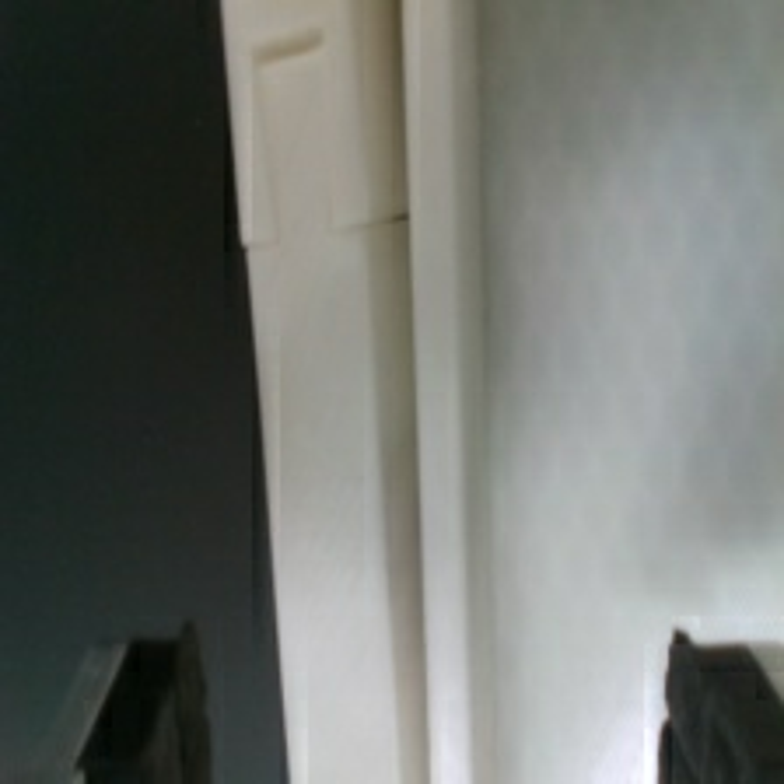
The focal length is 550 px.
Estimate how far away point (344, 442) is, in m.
0.086
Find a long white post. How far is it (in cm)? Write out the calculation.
Pixel: (334, 526)
Opposite edges: (260, 394), (411, 388)
Span in pixels = √((411 - 260)² + (394 - 388)²) = 151 px
True span ≈ 2.4 cm
Depth = focal length × true span / span in pixels = 550 × 2.4 / 151 = 8.7 cm
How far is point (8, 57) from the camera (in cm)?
13.3
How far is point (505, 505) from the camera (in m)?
0.107
